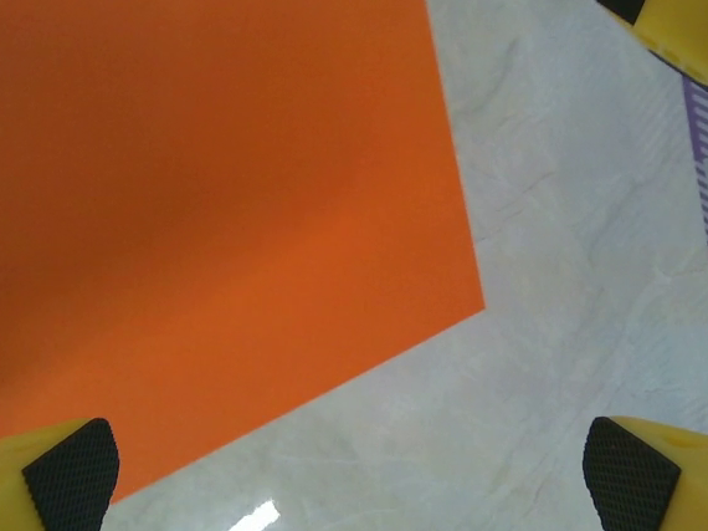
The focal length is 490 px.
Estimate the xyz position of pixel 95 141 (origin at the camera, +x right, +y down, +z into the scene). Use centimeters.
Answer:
(-6.5, -3.1, 11.9)

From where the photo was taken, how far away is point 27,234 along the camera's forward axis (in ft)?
0.361

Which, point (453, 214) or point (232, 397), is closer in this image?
point (232, 397)

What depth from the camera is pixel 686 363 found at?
0.378 meters

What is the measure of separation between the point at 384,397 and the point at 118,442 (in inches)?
3.58

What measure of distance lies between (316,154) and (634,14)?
0.465 ft

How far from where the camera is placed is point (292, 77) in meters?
0.157

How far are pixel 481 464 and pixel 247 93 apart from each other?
0.582ft

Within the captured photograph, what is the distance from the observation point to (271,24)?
153 millimetres

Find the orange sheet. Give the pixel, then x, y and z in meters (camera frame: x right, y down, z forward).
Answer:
[204,182], at (-0.043, -0.024, 0.137)

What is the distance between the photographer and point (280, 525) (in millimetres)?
150

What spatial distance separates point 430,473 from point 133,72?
0.173m

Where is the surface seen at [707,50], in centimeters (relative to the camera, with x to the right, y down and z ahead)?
(13.3, -8.1, 18.3)

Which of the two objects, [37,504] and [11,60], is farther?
[11,60]

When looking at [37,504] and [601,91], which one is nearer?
[37,504]

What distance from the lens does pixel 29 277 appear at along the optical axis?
0.360ft

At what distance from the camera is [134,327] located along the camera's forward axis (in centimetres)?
12.4

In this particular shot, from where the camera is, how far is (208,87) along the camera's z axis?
13.9 centimetres
